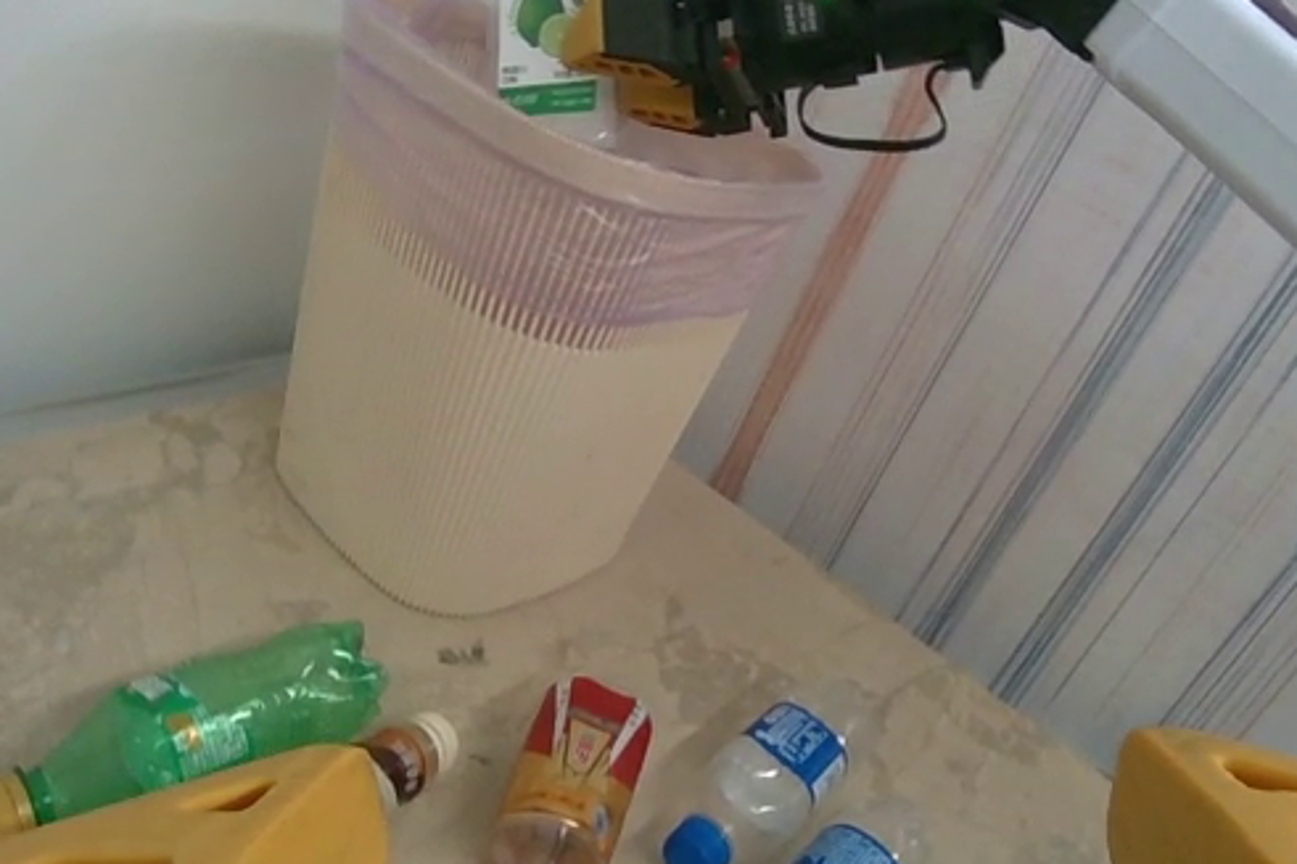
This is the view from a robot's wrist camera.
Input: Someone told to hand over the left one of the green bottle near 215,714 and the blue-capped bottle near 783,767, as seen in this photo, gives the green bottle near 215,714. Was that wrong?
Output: no
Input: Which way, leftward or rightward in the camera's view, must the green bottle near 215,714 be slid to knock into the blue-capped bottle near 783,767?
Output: rightward
